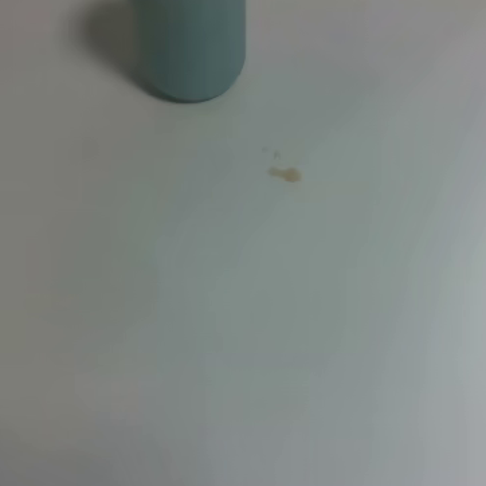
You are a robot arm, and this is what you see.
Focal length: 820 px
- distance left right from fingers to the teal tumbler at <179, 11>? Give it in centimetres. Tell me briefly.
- Just about 4.8 centimeters to the left.
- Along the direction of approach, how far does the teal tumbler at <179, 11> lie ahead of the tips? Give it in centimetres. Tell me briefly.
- Estimated 34.9 centimeters.
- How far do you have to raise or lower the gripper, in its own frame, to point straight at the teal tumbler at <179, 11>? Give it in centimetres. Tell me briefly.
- 2.1 centimeters up relative to the gripper axis.
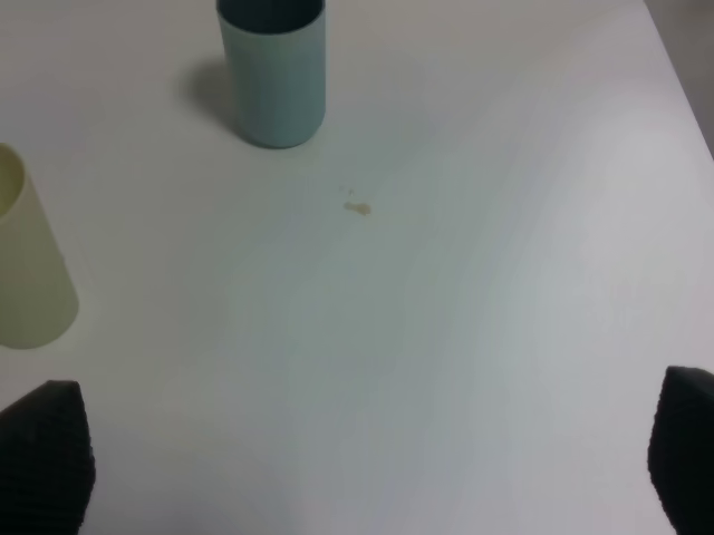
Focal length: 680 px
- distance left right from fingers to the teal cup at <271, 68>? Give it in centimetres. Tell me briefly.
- Just about 4.7 centimeters to the left.
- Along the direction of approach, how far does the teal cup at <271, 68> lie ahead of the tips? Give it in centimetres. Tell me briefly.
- Estimated 34.7 centimeters.
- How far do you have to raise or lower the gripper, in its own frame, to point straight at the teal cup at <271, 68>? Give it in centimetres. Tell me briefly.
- 2.4 centimeters up relative to the gripper axis.
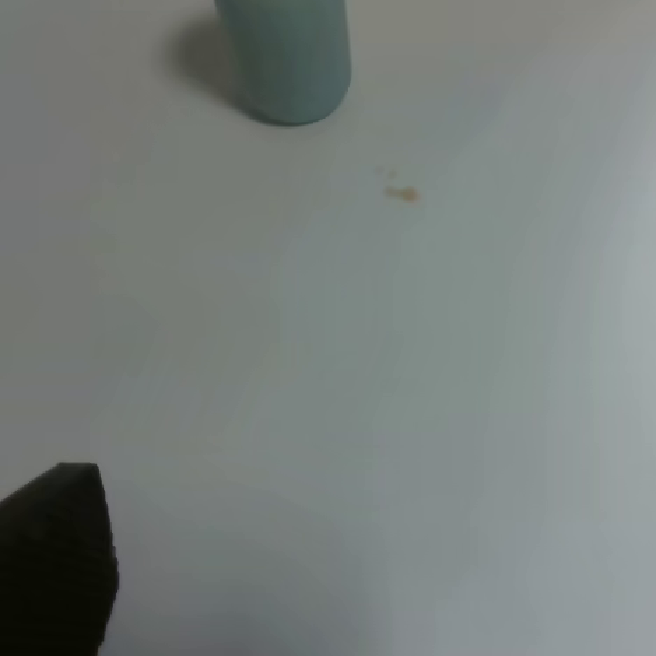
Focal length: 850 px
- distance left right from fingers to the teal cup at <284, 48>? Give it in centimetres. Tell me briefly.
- Just about 7.6 centimeters to the left.
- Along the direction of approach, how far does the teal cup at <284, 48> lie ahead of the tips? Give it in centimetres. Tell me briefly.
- Estimated 35.9 centimeters.
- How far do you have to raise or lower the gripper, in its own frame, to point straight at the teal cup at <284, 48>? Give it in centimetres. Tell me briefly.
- 3.4 centimeters up relative to the gripper axis.
